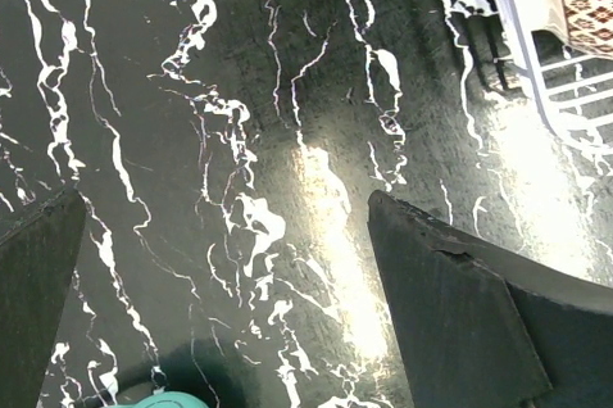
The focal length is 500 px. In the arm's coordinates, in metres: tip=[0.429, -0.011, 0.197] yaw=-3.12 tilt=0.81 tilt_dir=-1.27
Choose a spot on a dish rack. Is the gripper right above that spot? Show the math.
Dish rack: at (585, 96)
Spot straight below the gripper: (307, 138)
Gap right in the picture ~ 0.157 m
Gap up in the picture ~ 0.030 m
Picture right, in the arm's axes = (cos(yaw), sin(yaw)) = (cos(-3.12), sin(-3.12)) = (-1.000, -0.022)
Picture up, in the arm's axes = (-sin(yaw), cos(yaw)) = (0.022, -1.000)
Move = gap right * picture right + gap up * picture up = 0.157 * (-1.000, -0.022) + 0.030 * (0.022, -1.000) = (-0.156, -0.033) m
Goal = tip + move = (0.429, -0.011) + (-0.156, -0.033) = (0.273, -0.044) m
Length of the move = sqrt((-0.156)**2 + (-0.033)**2) = 0.159 m
Lined up (within 0.02 m)? 0.159 >= 0.02, so no
